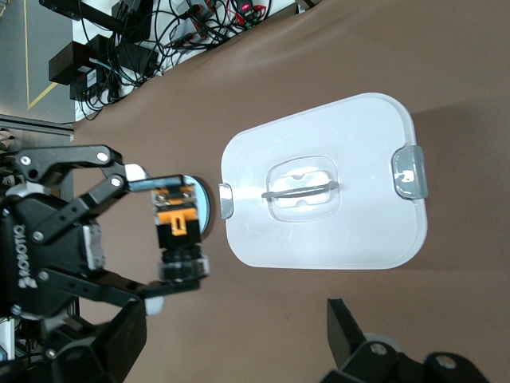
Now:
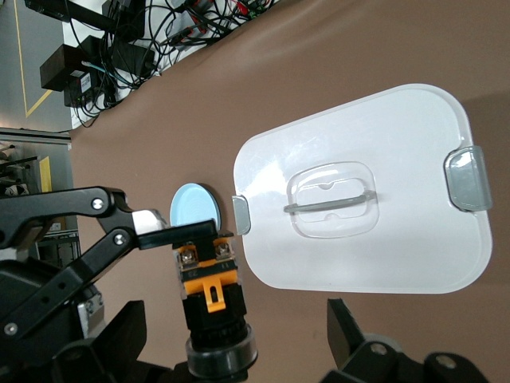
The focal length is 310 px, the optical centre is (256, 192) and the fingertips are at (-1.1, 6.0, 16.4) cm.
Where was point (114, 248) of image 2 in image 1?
[111, 188]
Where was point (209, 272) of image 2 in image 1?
[176, 208]
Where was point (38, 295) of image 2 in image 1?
[58, 215]
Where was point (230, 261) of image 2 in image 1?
[192, 202]
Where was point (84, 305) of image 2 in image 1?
[88, 227]
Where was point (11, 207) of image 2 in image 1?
[43, 154]
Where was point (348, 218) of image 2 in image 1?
[315, 204]
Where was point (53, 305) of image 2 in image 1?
[68, 221]
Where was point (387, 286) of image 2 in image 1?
[343, 262]
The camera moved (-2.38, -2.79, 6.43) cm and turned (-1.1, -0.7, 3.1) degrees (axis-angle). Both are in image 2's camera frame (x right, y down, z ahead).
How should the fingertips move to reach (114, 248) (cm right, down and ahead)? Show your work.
In image 1: (111, 188)
Lens distortion: small
Corrected for the turn = (111, 188) rotated by (1.1, 0.7, -3.1) degrees = (115, 190)
Shift in y = 190 - 248 = -58 px
Pixels from centre = 190 - 192 = -2 px
Depth = (focal length * move down - pixels from centre * move ahead) / shift = (310 * (-2.79) - (-2) * 6.43) / (-58) = (-864.9 - (-12.86)) / (-58) = -852.04 / (-58) = 14.7 cm
Right of the camera = (x - centre x) * depth / focal length = (114 - 256) * 14.7 / 310 = -6.7 cm
Down from the camera = (y - centre y) * depth / focal length = (248 - 192) * 14.7 / 310 = 2.7 cm
From the fingertips = (right, down, depth) - fingertips = (-6.7, 2.7, 14.7) - (-1.1, 6.0, 16.4) = (-5.6, -3.3, -1.7) cm
Between the fingers? no
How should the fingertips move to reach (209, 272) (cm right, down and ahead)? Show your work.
In image 1: (176, 208)
Lens distortion: small
Corrected for the turn = (176, 208) rotated by (1.1, 0.7, -3.1) degrees = (181, 206)
Shift in y = 206 - 272 = -66 px
Pixels from centre = 206 - 192 = 14 px
Depth = (focal length * move down - pixels from centre * move ahead) / shift = (310 * (-2.79) - 14 * 6.43) / (-66) = (-864.9 - 90.02) / (-66) = -954.92 / (-66) = 14.5 cm
Right of the camera = (x - centre x) * depth / focal length = (209 - 256) * 14.5 / 310 = -2.2 cm
Down from the camera = (y - centre y) * depth / focal length = (272 - 192) * 14.5 / 310 = 3.7 cm
From the fingertips = (right, down, depth) - fingertips = (-2.2, 3.7, 14.5) - (-1.1, 6.0, 16.4) = (-1.1, -2.3, -1.9) cm
Between the fingers? no
